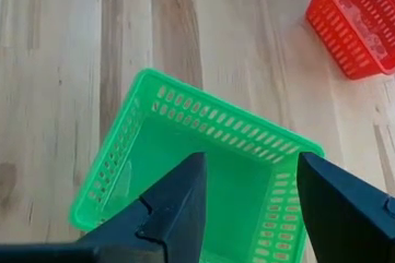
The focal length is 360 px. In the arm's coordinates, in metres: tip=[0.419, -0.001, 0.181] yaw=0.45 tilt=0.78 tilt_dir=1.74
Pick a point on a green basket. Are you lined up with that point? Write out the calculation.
Green basket: pixel (233, 189)
Going straight down, the gripper lands at: (173, 216)
Offset right in the image ≈ 0.048 m
Offset up in the image ≈ 0.023 m
Image right, in the arm's axes = (cos(yaw), sin(yaw)) = (cos(0.45), sin(0.45)) = (0.900, 0.435)
Image up, in the arm's axes = (-sin(yaw), cos(yaw)) = (-0.435, 0.900)
Move = offset right × image right + offset up × image up = 0.048 × (0.900, 0.435) + 0.023 × (-0.435, 0.900) = (0.033, 0.042) m
Goal = tip + move = (0.419, -0.001) + (0.033, 0.042) = (0.452, 0.041) m
Length of the move = √(0.033² + 0.042²) = 0.053 m
Lined up (within 0.02 m)? 0.053 ≥ 0.02, so no
